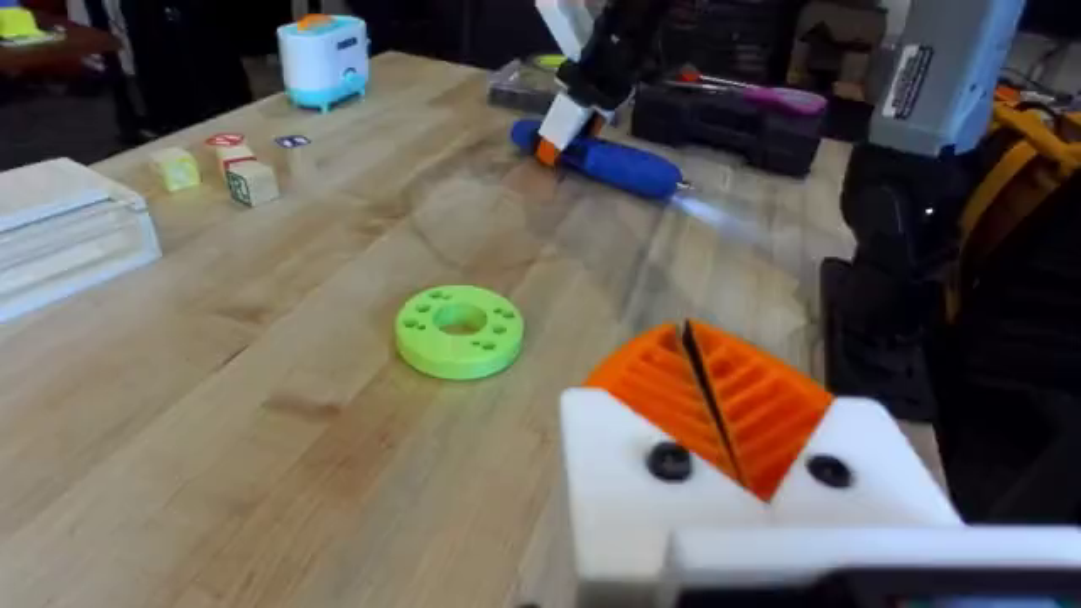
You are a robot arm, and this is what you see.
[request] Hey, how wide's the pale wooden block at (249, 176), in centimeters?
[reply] Close to 4.1 centimetres.
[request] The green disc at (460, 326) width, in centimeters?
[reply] Looks like 8.6 centimetres.
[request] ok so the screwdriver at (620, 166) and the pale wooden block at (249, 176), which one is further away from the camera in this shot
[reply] That's the screwdriver.
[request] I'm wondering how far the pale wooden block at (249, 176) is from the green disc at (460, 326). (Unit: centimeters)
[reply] 26.3 centimetres or so.
